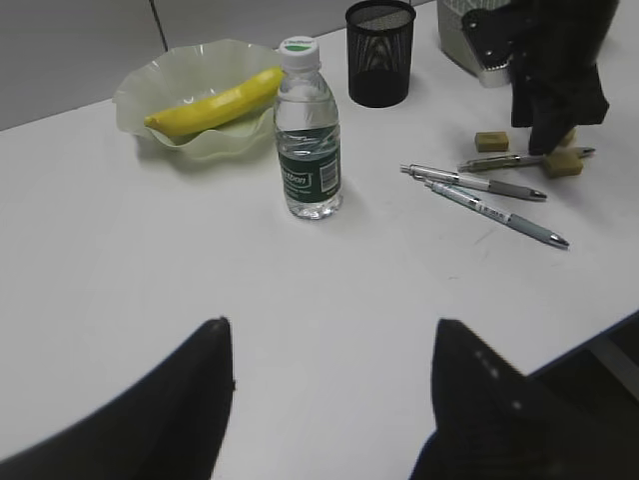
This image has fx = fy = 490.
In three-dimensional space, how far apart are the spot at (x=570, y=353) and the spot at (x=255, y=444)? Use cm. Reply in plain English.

As the crow flies, the spot at (x=570, y=353) to the spot at (x=255, y=444) is 24.8 cm.

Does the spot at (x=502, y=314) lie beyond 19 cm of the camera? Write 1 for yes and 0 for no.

1

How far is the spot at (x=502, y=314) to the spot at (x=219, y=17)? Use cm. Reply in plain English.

As the crow flies, the spot at (x=502, y=314) to the spot at (x=219, y=17) is 52.5 cm.

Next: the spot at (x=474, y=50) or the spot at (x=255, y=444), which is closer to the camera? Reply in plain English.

The nearer to the camera, of the spot at (x=474, y=50) and the spot at (x=255, y=444), is the spot at (x=255, y=444).

